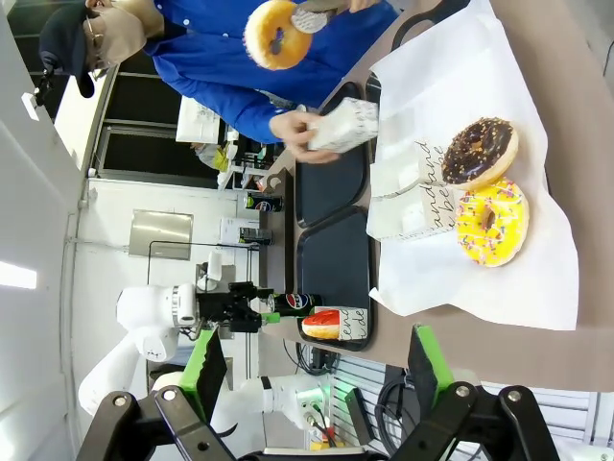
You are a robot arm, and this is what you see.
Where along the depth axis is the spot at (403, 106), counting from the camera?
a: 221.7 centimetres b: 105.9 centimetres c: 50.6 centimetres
c: 50.6 centimetres
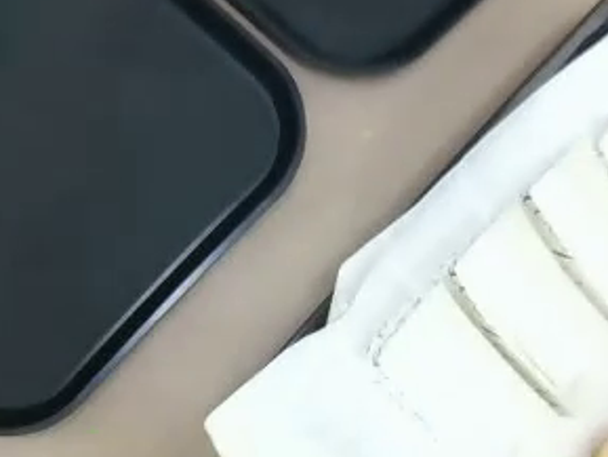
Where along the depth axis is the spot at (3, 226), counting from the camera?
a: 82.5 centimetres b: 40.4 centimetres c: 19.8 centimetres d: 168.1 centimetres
b: 40.4 centimetres
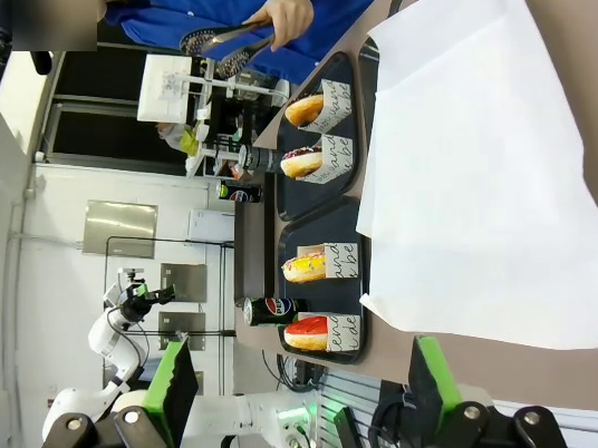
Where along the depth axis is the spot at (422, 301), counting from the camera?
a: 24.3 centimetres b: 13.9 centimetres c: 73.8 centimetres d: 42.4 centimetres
d: 42.4 centimetres
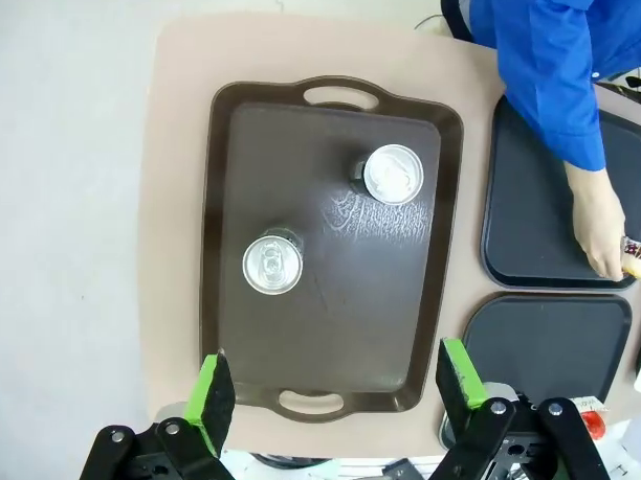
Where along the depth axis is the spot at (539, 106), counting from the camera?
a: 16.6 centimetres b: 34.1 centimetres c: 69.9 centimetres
b: 34.1 centimetres
